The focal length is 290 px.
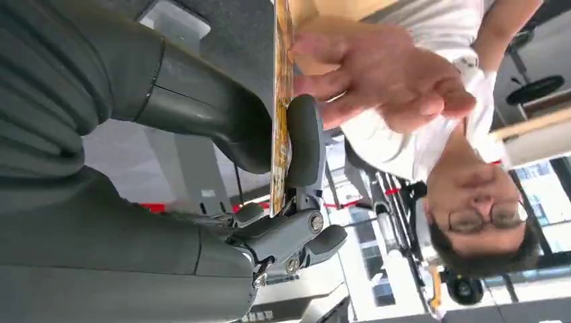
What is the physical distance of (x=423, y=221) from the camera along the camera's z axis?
1666 mm

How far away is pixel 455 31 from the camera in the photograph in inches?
26.43

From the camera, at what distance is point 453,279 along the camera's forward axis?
1713 millimetres

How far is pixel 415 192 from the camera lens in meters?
1.83

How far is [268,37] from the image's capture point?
1.64m
